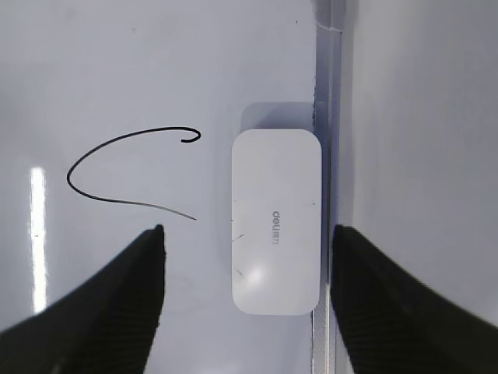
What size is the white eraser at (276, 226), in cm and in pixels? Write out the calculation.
True span ≈ 13.0 cm
Endpoints: (276, 129), (276, 314)
Span in pixels = 314 - 129 = 185 px
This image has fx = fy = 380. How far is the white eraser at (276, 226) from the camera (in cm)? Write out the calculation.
Distance = focal length × true span / span in pixels = 380 × 13.0 / 185 = 26.7 cm
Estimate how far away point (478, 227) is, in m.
0.292
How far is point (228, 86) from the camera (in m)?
0.284
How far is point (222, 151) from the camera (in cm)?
28.9
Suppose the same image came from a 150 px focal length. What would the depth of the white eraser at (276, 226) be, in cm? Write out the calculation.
Distance = focal length × true span / span in pixels = 150 × 13.0 / 185 = 10.5 cm
